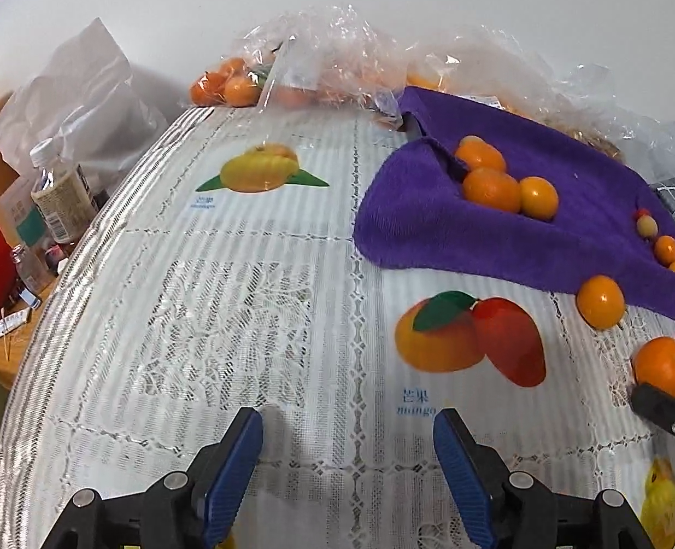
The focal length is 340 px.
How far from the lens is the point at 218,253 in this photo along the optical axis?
0.567 ft

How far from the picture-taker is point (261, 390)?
0.412ft

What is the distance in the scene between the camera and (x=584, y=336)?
15.9 cm

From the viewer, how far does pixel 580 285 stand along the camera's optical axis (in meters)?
0.171

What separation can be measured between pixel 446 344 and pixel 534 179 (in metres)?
0.150

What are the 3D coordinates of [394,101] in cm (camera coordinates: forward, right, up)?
(27.3, 4.9, 15.8)

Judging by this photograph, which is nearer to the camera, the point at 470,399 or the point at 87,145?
the point at 470,399

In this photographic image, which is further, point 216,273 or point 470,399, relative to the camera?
point 216,273

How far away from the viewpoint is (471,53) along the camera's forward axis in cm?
31.1

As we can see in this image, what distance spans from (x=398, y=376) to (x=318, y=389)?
3.4cm

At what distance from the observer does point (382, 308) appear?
0.158m

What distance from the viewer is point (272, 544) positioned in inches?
3.39

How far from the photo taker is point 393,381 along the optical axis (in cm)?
13.3

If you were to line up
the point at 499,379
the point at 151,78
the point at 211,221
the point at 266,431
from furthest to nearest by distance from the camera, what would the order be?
the point at 151,78 → the point at 211,221 → the point at 499,379 → the point at 266,431

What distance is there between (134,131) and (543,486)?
495mm

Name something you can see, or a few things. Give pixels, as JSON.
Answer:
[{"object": "mandarin", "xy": [661, 367]}]

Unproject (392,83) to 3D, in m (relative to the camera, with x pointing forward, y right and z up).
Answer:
(0.294, 0.052, 0.193)

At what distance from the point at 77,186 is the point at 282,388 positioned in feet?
1.028
